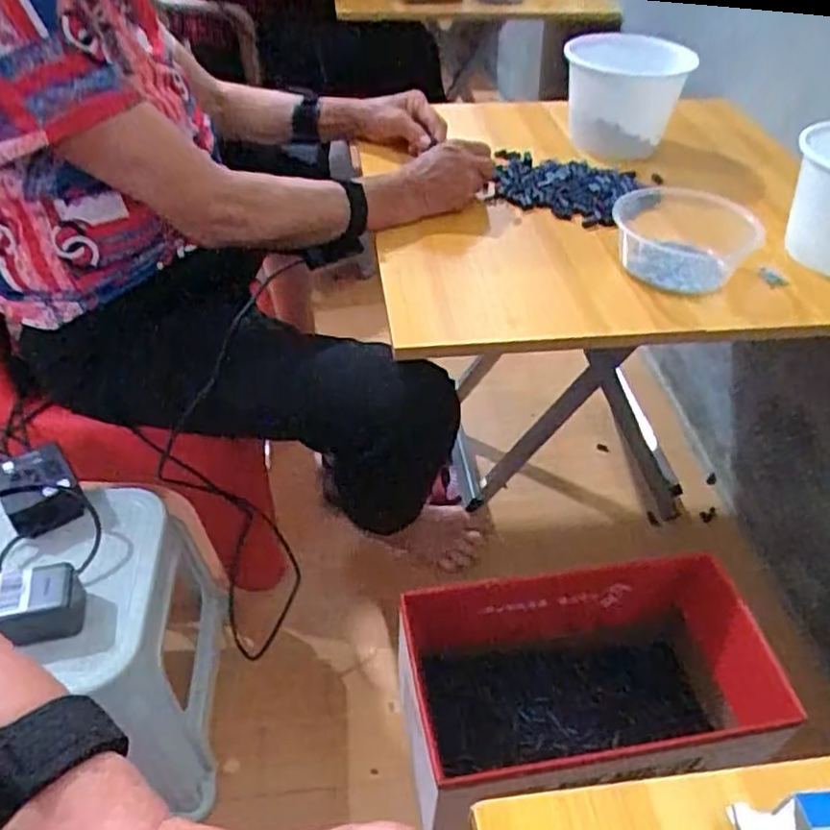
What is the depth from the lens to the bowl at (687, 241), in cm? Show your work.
Edges: (617, 241), (764, 241)
Physical size parallel to the image plane ≈ 15.7 cm
Apparent size = 764 − 617 = 147 px
Focal length ≈ 720 px
Distance = focal length × physical size / apparent size = 720 × 15.7 / 147 = 76.9 cm
